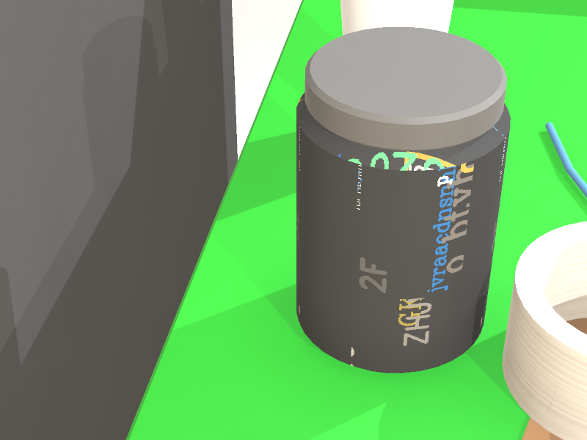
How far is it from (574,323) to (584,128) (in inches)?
7.13

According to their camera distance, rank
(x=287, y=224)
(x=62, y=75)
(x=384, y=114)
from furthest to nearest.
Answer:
(x=62, y=75)
(x=287, y=224)
(x=384, y=114)

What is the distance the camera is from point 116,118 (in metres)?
0.78

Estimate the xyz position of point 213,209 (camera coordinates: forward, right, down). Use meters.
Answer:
(1.122, -0.083, -0.011)

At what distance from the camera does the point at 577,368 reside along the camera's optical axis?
42.0cm

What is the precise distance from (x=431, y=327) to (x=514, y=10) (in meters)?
0.39

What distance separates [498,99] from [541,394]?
122mm

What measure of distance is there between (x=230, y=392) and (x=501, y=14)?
1.363 ft

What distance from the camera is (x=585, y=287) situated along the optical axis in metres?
0.49

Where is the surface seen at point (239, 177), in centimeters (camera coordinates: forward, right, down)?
(60.2, -3.0, -2.3)

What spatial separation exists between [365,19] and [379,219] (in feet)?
0.60

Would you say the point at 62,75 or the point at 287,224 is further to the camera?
the point at 62,75

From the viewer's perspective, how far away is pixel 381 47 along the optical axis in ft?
1.46

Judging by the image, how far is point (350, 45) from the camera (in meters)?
0.45

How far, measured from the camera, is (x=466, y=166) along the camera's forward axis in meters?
0.41

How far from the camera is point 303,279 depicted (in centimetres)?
47.2

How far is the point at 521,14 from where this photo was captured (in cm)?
77.2

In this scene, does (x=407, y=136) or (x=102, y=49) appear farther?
(x=102, y=49)

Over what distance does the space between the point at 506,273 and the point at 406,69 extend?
147mm

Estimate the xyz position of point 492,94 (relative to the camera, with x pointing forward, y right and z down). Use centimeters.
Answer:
(41.3, 7.6, -4.8)

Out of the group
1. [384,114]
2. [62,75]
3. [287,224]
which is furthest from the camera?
[62,75]

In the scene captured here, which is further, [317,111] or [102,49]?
[102,49]

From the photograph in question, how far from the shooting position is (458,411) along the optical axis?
45.7 cm
